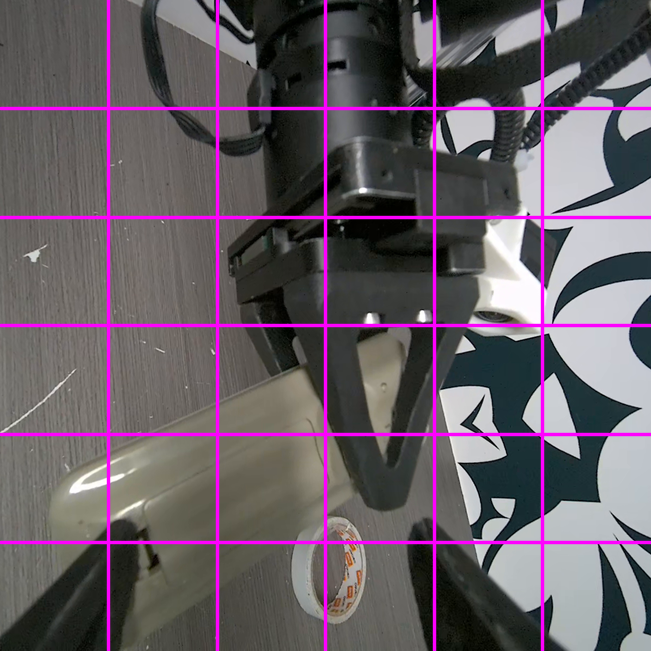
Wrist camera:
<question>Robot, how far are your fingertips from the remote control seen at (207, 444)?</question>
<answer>30 millimeters.</answer>
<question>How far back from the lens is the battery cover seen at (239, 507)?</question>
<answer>110 millimeters.</answer>
